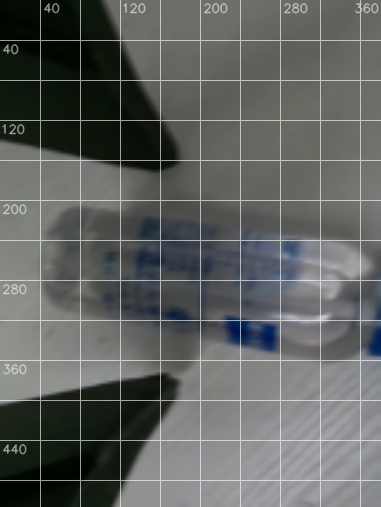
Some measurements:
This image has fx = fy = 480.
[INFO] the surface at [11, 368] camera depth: 17.2 cm.
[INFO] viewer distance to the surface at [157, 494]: 15.5 cm.
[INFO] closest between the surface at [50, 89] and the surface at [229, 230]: The surface at [50, 89].
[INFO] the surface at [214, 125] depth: 14.7 cm.
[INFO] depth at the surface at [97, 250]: 13.4 cm.
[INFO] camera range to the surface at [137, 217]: 14.8 cm.
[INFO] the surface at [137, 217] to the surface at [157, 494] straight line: 9.1 cm.
